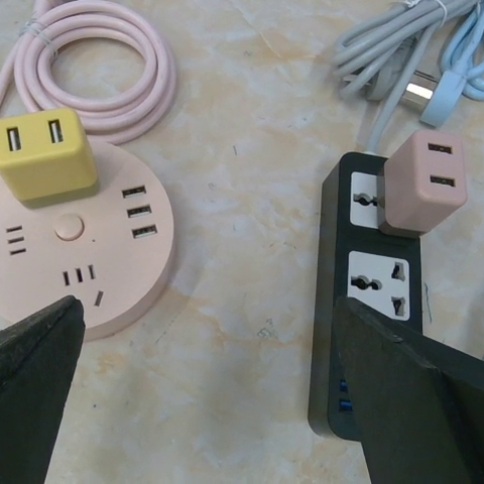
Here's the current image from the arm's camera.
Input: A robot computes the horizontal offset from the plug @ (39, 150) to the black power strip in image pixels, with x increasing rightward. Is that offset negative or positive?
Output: positive
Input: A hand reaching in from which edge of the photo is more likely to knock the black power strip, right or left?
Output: right
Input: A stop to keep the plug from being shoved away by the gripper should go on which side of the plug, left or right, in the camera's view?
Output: left
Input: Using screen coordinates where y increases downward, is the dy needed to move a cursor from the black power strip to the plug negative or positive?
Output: negative
